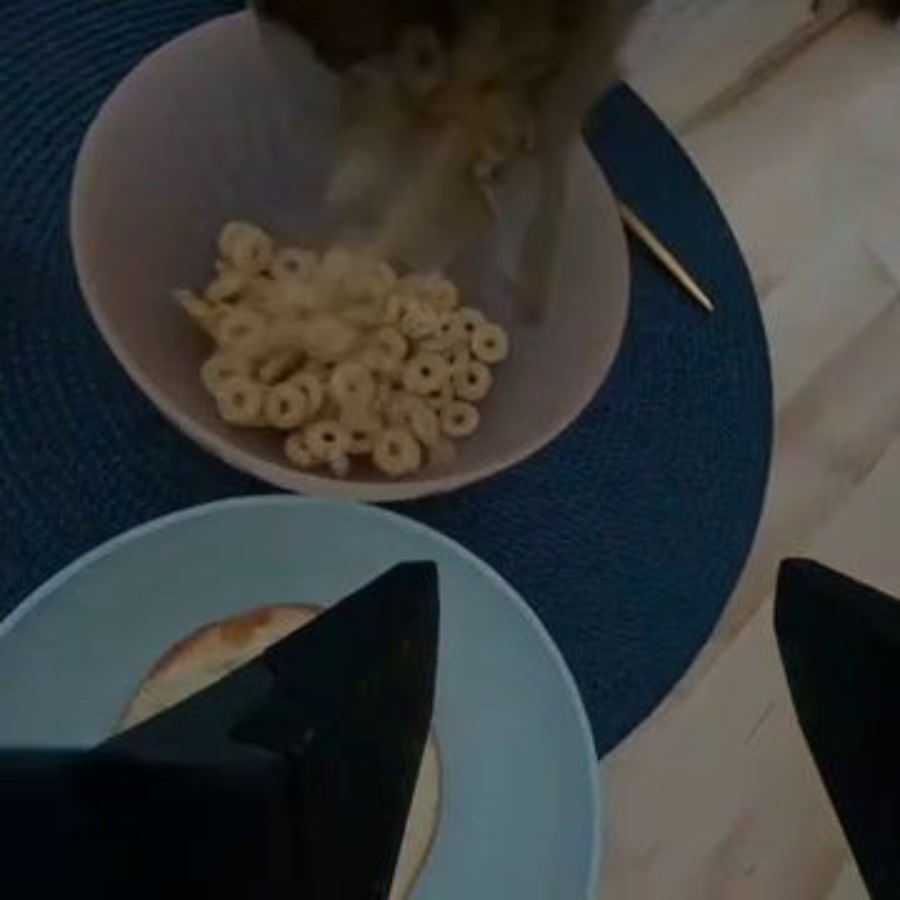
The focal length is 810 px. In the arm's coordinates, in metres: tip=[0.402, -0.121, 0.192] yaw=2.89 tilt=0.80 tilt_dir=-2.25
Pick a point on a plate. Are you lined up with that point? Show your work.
Plate: pixel (518, 676)
Where the gripper would land if lowered vertically: (356, 696)
Error right in the image ≈ 0.050 m
Error up in the image ≈ 0.006 m
Image right, in the arm's axes = (cos(yaw), sin(yaw)) = (cos(2.89), sin(2.89)) = (-0.969, 0.249)
Image up, in the arm's axes = (-sin(yaw), cos(yaw)) = (-0.249, -0.969)
Move = error right * image right + error up * image up = 0.050 * (-0.969, 0.249) + 0.006 * (-0.249, -0.969) = (-0.050, 0.007) m
New position = tip + move = (0.402, -0.121) + (-0.050, 0.007) = (0.352, -0.114) m
Length of the move = sqrt((-0.050)^2 + 0.007^2) = 0.050 m
Lined up (within 0.02 m)? 0.050 >= 0.02, so no
